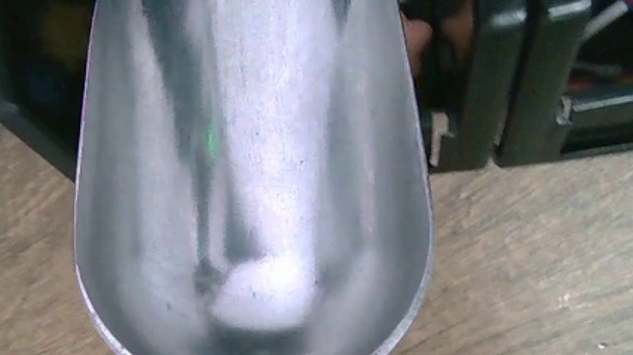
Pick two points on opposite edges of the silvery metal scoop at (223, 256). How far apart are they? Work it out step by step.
True span ≈ 6.1 cm
Endpoints: (76, 256), (430, 256)
Apparent span = 430 - 76 = 354 px
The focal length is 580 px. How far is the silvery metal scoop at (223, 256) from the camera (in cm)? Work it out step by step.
Distance from the camera = focal length × true span / apparent span = 580 × 6.1 / 354 = 10.0 cm
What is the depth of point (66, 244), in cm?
23.8
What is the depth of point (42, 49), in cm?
15.0
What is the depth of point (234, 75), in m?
0.11
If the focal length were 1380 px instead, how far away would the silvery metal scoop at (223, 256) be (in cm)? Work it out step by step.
Distance from the camera = focal length × true span / apparent span = 1380 × 6.1 / 354 = 23.8 cm
